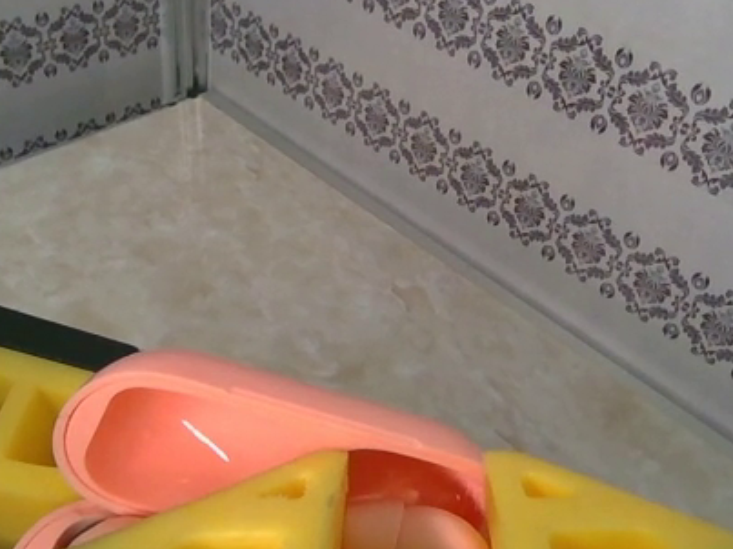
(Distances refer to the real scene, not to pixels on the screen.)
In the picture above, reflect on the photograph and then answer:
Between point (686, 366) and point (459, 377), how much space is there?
0.615 ft

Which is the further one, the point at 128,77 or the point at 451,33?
the point at 128,77

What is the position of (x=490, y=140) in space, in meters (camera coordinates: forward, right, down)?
(0.606, 0.107, -0.115)

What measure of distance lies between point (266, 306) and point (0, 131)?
36.4 centimetres

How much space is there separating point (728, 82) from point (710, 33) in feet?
0.113

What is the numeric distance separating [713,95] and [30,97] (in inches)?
25.27

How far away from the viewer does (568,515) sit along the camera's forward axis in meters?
0.073

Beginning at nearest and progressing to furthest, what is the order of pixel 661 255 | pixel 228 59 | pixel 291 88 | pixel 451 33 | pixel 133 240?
1. pixel 661 255
2. pixel 451 33
3. pixel 133 240
4. pixel 291 88
5. pixel 228 59

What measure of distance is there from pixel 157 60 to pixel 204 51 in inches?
2.15

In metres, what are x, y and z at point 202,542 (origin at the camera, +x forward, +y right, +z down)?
(0.074, -0.016, 0.027)

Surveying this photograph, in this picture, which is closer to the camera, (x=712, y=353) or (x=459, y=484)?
(x=459, y=484)

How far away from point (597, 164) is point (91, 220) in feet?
1.418

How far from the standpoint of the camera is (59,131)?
30.87 inches

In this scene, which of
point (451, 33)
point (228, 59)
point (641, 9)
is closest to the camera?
point (641, 9)

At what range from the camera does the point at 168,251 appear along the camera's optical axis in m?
0.625

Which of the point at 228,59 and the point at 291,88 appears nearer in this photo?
the point at 291,88

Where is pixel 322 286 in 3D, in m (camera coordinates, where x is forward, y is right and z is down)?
(0.616, -0.036, 0.009)

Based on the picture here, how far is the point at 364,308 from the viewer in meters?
0.603

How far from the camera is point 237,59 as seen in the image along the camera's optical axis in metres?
0.794

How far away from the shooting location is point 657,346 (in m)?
0.581

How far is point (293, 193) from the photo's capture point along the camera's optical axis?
0.701 m

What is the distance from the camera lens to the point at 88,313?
1.855 ft

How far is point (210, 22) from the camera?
2.619 feet
